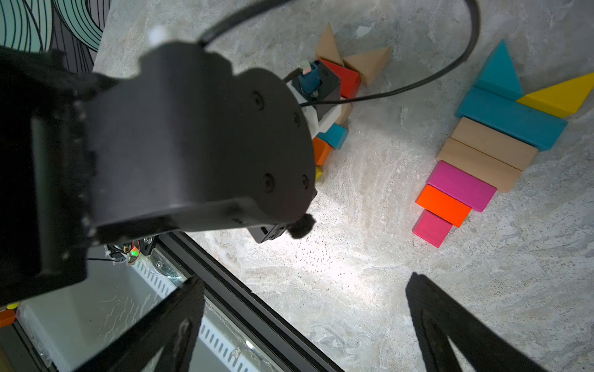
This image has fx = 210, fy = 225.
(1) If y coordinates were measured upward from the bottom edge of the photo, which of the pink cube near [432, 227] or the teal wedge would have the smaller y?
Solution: the pink cube
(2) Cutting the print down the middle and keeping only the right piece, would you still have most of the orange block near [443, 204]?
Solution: yes
